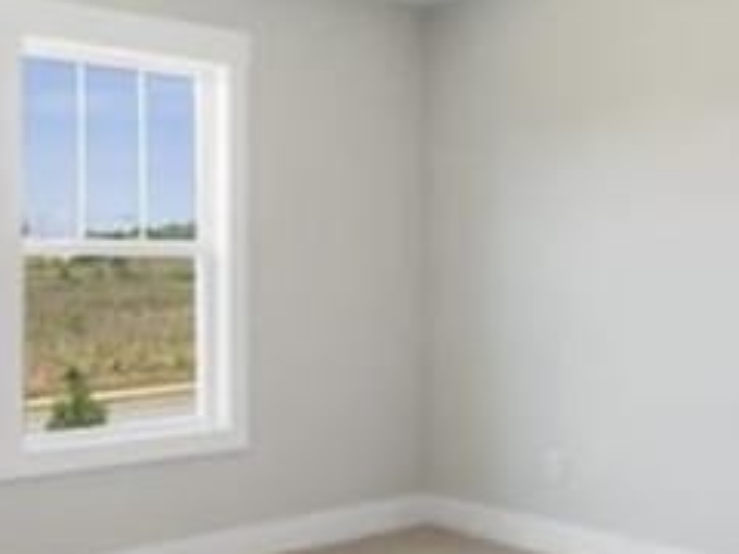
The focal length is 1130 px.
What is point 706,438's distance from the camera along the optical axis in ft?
14.5

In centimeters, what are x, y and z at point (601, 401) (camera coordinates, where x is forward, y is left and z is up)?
(474, -94, -51)

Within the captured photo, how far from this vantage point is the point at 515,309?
5.08 metres

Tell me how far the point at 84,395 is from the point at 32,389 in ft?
0.86

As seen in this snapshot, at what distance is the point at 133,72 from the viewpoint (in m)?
4.53

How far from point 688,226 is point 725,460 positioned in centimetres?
89

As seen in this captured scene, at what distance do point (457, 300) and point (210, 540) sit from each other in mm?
1604

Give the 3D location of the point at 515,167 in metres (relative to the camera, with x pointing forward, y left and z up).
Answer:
(5.07, -0.64, 0.49)

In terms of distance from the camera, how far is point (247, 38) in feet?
15.5

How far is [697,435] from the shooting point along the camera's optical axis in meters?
4.44

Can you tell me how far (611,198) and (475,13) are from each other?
113 centimetres

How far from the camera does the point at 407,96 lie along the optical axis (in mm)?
5399

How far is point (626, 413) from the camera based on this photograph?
4.66 m

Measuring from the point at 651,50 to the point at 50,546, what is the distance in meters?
3.00

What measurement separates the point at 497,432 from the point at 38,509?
2.09m

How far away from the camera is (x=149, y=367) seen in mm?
4611

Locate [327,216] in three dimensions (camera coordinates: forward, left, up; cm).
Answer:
(509, 19, 27)

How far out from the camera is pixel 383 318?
210 inches
